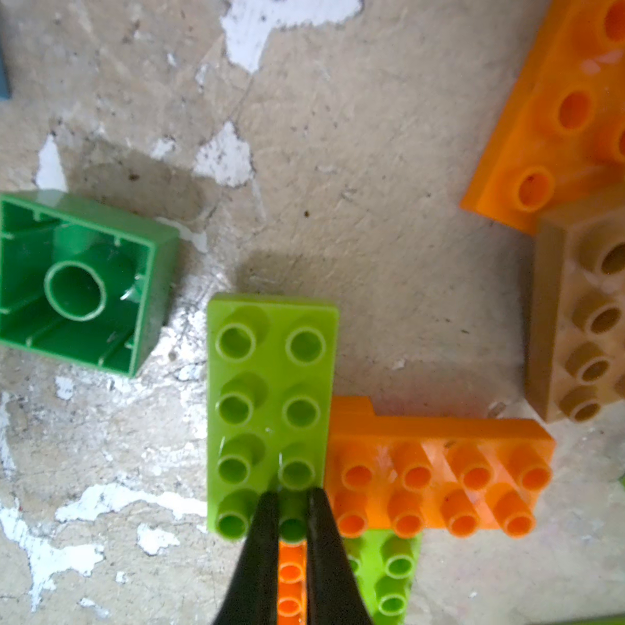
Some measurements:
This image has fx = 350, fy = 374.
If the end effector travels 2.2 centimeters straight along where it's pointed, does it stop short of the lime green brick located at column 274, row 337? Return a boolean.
False

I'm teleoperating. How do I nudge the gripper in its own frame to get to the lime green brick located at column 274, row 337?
0.4 centimeters to the left, then 4.6 centimeters up, then 0.9 centimeters forward

